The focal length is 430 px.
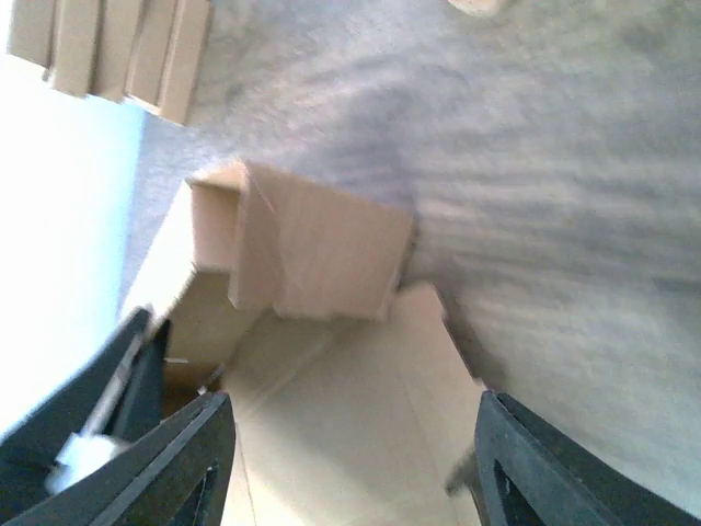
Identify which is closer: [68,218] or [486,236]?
[486,236]

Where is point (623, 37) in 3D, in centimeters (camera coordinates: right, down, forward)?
(9.2, -7.5, 14.1)

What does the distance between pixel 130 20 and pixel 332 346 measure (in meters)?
0.399

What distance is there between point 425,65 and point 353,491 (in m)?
0.217

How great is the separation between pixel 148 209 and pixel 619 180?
57.4 centimetres

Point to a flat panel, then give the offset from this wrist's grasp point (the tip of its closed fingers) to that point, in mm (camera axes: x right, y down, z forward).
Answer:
[351, 416], offset (0, 46, 129)

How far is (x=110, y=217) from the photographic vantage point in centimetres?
69.3

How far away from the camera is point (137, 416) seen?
0.177 meters

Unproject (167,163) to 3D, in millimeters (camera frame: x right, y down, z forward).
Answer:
(-228, -124, 534)

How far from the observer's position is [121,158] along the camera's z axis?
0.692m

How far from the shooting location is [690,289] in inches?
4.73

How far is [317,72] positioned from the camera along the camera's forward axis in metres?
0.285

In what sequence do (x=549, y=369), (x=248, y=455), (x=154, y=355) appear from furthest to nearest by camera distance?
1. (x=248, y=455)
2. (x=154, y=355)
3. (x=549, y=369)

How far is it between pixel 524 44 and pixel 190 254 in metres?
0.157

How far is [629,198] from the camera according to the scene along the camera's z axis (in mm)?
134

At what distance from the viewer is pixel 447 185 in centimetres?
19.2

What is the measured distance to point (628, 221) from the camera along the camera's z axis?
0.134 metres

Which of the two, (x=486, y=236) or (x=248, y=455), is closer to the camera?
(x=486, y=236)
